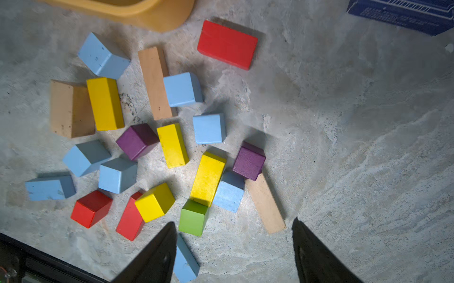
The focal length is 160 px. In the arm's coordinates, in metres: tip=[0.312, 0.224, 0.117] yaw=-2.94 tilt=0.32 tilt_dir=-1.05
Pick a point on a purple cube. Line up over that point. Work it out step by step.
Purple cube: pixel (249, 160)
Where the gripper would land: (239, 175)
Offset right in the image ≈ 0.011 m
Offset up in the image ≈ 0.017 m
Image right, in the arm's axes = (cos(yaw), sin(yaw)) = (cos(-2.94), sin(-2.94)) = (-0.980, -0.200)
Image up, in the arm's axes = (-sin(yaw), cos(yaw)) = (0.200, -0.980)
Move = offset right × image right + offset up × image up = 0.011 × (-0.980, -0.200) + 0.017 × (0.200, -0.980) = (-0.007, -0.019) m
Goal = tip + move = (0.312, 0.224) + (-0.007, -0.019) = (0.305, 0.205) m
Distance to move = √((-0.007)² + (-0.019)²) = 0.02025 m
Already lined up (within 0.02 m)? 0.02025 ≥ 0.02, so no
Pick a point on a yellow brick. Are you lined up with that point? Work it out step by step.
Yellow brick: pixel (103, 90)
Where the gripper would land: (239, 175)
Offset right in the image ≈ -0.167 m
Offset up in the image ≈ 0.087 m
Image right, in the arm's axes = (cos(yaw), sin(yaw)) = (cos(-2.94), sin(-2.94)) = (-0.980, -0.200)
Image up, in the arm's axes = (-sin(yaw), cos(yaw)) = (0.200, -0.980)
Move = offset right × image right + offset up × image up = -0.167 × (-0.980, -0.200) + 0.087 × (0.200, -0.980) = (0.181, -0.052) m
Goal = tip + move = (0.312, 0.224) + (0.181, -0.052) = (0.493, 0.172) m
Distance to move = √(0.181² + (-0.052)²) = 0.188 m
Lined up (within 0.02 m)? 0.188 ≥ 0.02, so no
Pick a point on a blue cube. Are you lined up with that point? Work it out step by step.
Blue cube: pixel (87, 154)
Where the gripper would land: (239, 175)
Offset right in the image ≈ -0.189 m
Offset up in the image ≈ 0.015 m
Image right, in the arm's axes = (cos(yaw), sin(yaw)) = (cos(-2.94), sin(-2.94)) = (-0.980, -0.200)
Image up, in the arm's axes = (-sin(yaw), cos(yaw)) = (0.200, -0.980)
Move = offset right × image right + offset up × image up = -0.189 × (-0.980, -0.200) + 0.015 × (0.200, -0.980) = (0.188, 0.023) m
Goal = tip + move = (0.312, 0.224) + (0.188, 0.023) = (0.500, 0.247) m
Distance to move = √(0.188² + 0.023²) = 0.189 m
Lined up (within 0.02 m)? 0.189 ≥ 0.02, so no
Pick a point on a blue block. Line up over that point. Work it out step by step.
Blue block: pixel (101, 55)
Where the gripper would land: (239, 175)
Offset right in the image ≈ -0.148 m
Offset up in the image ≈ 0.119 m
Image right, in the arm's axes = (cos(yaw), sin(yaw)) = (cos(-2.94), sin(-2.94)) = (-0.980, -0.200)
Image up, in the arm's axes = (-sin(yaw), cos(yaw)) = (0.200, -0.980)
Move = offset right × image right + offset up × image up = -0.148 × (-0.980, -0.200) + 0.119 × (0.200, -0.980) = (0.169, -0.087) m
Goal = tip + move = (0.312, 0.224) + (0.169, -0.087) = (0.481, 0.137) m
Distance to move = √(0.169² + (-0.087)²) = 0.190 m
Already lined up (within 0.02 m)? 0.190 ≥ 0.02, so no
